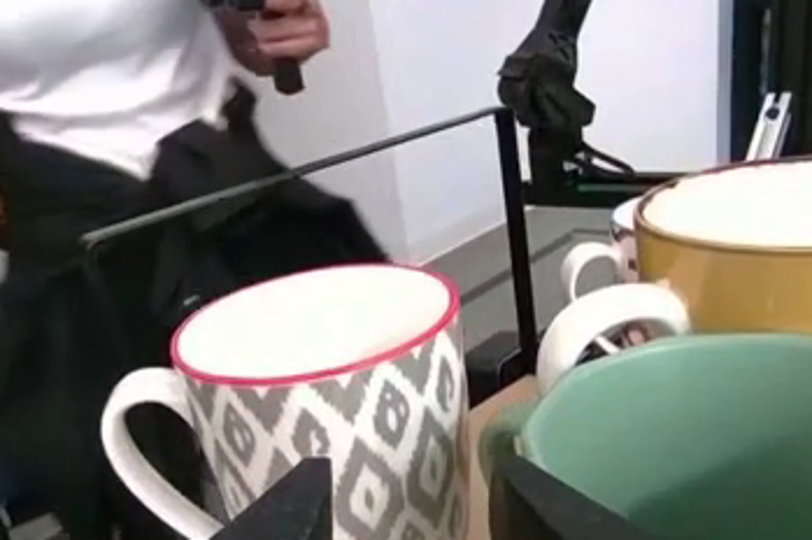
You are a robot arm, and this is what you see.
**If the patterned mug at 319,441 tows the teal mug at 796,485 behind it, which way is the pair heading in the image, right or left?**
left

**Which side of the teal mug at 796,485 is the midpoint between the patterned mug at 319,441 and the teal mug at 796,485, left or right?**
left

